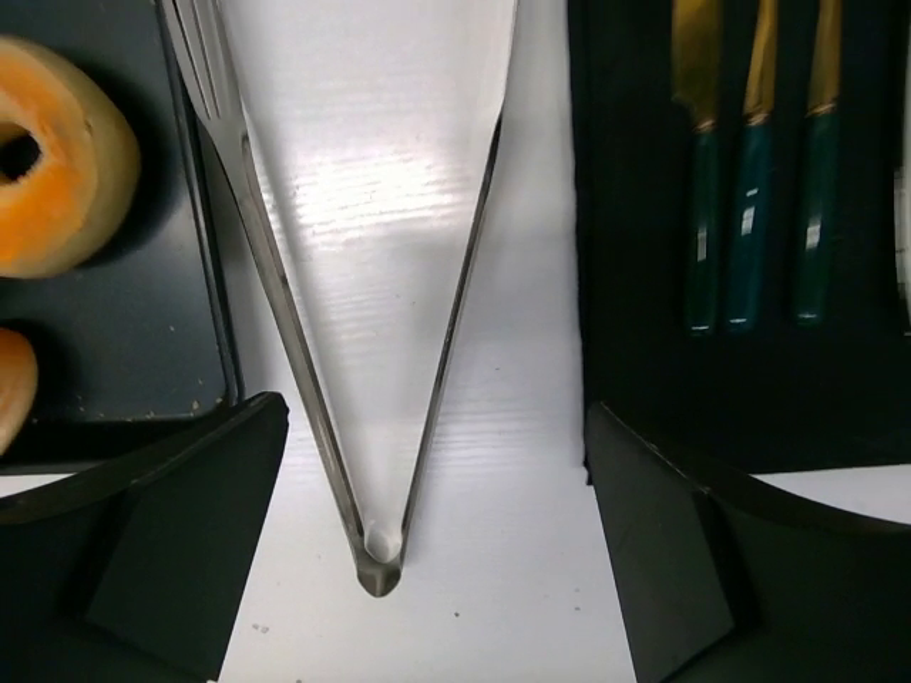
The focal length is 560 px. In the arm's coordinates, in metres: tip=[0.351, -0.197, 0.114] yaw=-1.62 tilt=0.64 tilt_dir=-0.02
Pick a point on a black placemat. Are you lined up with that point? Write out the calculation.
Black placemat: pixel (779, 397)
Spot straight below the gripper: (448, 328)
Gap right in the image ~ 0.144 m
Gap up in the image ~ -0.026 m
Image right, in the arm's axes = (cos(yaw), sin(yaw)) = (cos(-1.62), sin(-1.62)) = (-0.049, -0.999)
Image up, in the arm's axes = (-sin(yaw), cos(yaw)) = (0.999, -0.049)
Move = gap right * image right + gap up * image up = 0.144 * (-0.049, -0.999) + (-0.026) * (0.999, -0.049) = (-0.033, -0.143) m
New position = tip + move = (0.351, -0.197) + (-0.033, -0.143) = (0.318, -0.340) m
Distance to move = sqrt((-0.033)**2 + (-0.143)**2) = 0.147 m
Lined up (within 0.02 m)? 0.147 >= 0.02, so no
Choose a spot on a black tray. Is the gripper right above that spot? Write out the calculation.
Black tray: pixel (128, 330)
Spot straight below the gripper: (448, 328)
Gap right in the image ~ -0.147 m
Gap up in the image ~ -0.003 m
Image right, in the arm's axes = (cos(yaw), sin(yaw)) = (cos(-1.62), sin(-1.62)) = (-0.049, -0.999)
Image up, in the arm's axes = (-sin(yaw), cos(yaw)) = (0.999, -0.049)
Move = gap right * image right + gap up * image up = -0.147 * (-0.049, -0.999) + (-0.003) * (0.999, -0.049) = (0.004, 0.147) m
New position = tip + move = (0.351, -0.197) + (0.004, 0.147) = (0.355, -0.050) m
Distance to move = sqrt(0.004**2 + 0.147**2) = 0.147 m
Lined up (within 0.02 m)? 0.147 >= 0.02, so no
